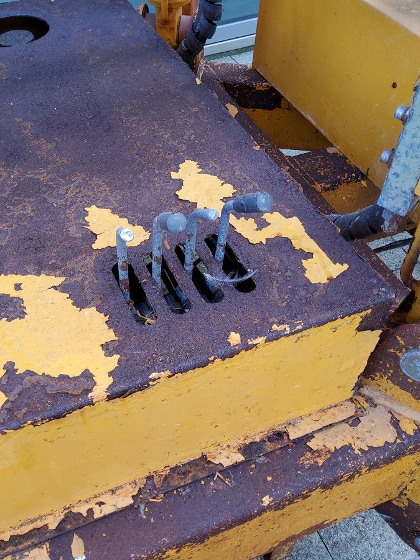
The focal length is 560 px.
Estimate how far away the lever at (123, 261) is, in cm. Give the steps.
Edge pixels: (125, 227), (125, 301)
Physical span ≈ 8.3 cm
Span in the image = 301 − 227 = 74 px
Distance from the camera = focal length × physical span ÷ span in the image = 560 × 8.3 ÷ 74 = 62.8 cm
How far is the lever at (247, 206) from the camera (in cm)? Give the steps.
Edge pixels: (271, 195), (214, 256)
Physical span ≈ 9.5 cm
Span in the image = √((271 − 214)² + (256 − 195)²) = 83 px
Distance from the camera = focal length × physical span ÷ span in the image = 560 × 9.5 ÷ 83 = 64.1 cm
